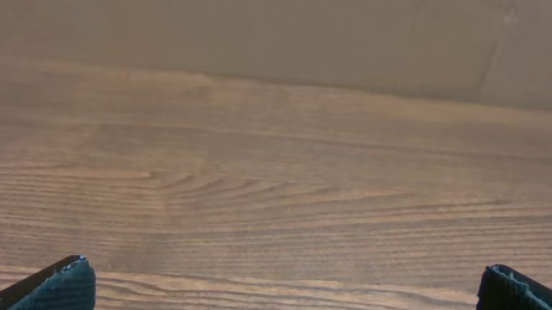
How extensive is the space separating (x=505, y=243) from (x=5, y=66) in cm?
64.1

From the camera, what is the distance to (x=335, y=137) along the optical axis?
0.50 meters

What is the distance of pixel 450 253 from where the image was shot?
0.35m

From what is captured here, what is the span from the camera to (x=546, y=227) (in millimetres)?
394

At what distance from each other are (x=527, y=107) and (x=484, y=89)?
86 mm

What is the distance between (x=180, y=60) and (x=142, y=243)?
35.0 centimetres

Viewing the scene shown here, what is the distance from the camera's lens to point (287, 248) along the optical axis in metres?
0.33

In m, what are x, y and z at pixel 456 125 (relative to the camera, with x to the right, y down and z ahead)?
(0.258, -0.043, 0.568)

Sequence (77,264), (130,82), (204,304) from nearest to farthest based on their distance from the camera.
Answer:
(77,264) < (204,304) < (130,82)

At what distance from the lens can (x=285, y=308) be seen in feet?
0.94

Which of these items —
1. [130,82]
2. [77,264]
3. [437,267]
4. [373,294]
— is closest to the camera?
[77,264]

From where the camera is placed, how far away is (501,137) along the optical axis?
55.1cm

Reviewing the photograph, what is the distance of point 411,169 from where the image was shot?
456 mm

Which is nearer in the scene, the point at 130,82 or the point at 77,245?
the point at 77,245

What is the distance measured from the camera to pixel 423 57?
0.61 meters

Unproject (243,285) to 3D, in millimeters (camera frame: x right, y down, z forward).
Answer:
(-23, 94, 298)

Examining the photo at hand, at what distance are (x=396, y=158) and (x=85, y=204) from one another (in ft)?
1.08

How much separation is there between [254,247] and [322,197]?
95 mm

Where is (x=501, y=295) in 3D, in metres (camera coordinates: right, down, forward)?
(0.049, 0.030, 0.087)

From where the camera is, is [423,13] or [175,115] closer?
[175,115]

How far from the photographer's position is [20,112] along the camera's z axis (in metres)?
0.46

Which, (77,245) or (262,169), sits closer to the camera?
(77,245)

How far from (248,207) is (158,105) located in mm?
215
